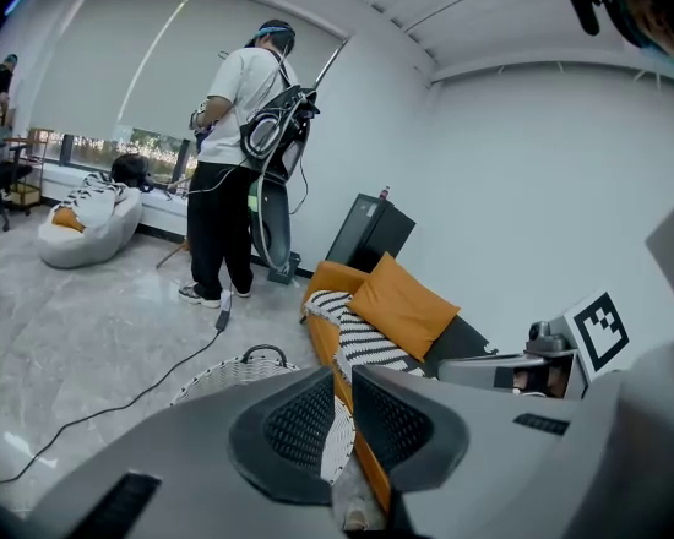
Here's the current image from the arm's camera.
In this photo, of the surface at (463, 196) and the basket at (230, 374), the more distant one is the surface at (463, 196).
Behind the surface at (175, 256), at a greater camera distance, sits the surface at (337, 151), by 26.8 centimetres.
The camera is separated from the surface at (408, 119) by 151.4 centimetres.
